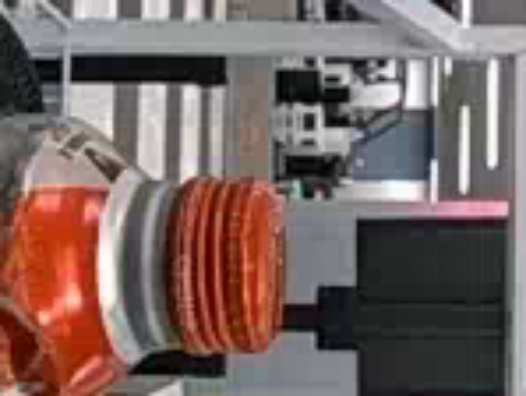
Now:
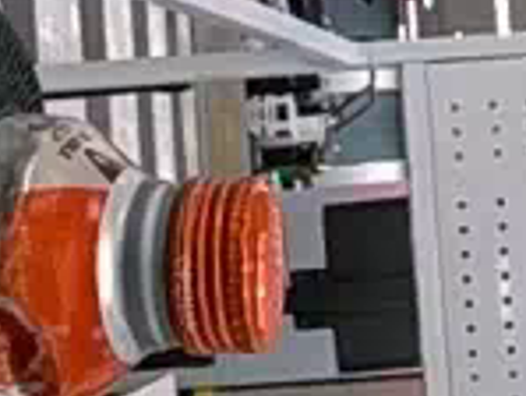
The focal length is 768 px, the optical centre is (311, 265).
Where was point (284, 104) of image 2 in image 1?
[312, 113]
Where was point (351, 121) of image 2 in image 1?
[376, 137]
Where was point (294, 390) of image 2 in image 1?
out of view
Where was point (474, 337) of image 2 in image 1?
out of view
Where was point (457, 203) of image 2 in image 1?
out of view
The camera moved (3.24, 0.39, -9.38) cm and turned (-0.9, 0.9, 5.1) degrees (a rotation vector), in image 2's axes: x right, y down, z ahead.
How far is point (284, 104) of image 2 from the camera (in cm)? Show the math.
Same point in image 1: (312, 113)
Lens distortion: small
Without the rotation = (312, 113) rotated by (0.9, -0.9, -5.1) degrees = (286, 101)
Shift in y = 101 - 104 = -3 px, too small to triangulate
Depth: about 828.2 cm
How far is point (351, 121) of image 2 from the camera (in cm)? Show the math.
Same point in image 1: (376, 137)
Lens distortion: small
Without the rotation = (376, 137) rotated by (0.9, -0.9, -5.1) degrees = (352, 120)
Shift in x = 352 - 351 = 1 px, too small to triangulate
Depth: about 834.0 cm
